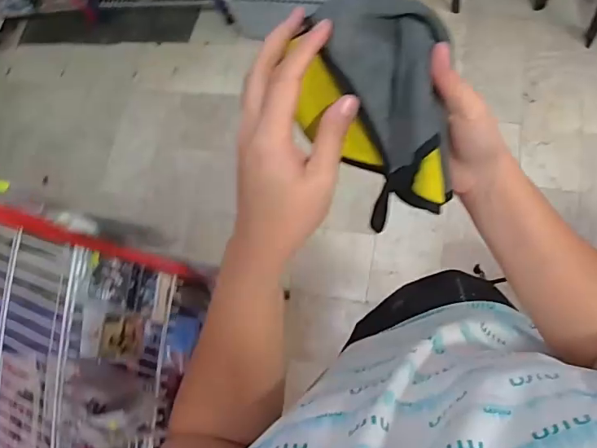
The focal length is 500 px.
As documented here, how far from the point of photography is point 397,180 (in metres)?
0.347

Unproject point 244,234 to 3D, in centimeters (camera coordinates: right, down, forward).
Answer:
(-3.5, 0.7, 32.6)

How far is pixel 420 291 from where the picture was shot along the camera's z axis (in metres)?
0.608

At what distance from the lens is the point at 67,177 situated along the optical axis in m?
1.800

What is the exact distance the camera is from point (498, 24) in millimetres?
1553

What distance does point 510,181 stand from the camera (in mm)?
348

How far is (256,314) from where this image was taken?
34.1 centimetres

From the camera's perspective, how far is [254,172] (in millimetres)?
308

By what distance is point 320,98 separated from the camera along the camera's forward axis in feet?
1.118

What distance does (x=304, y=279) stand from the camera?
1485mm
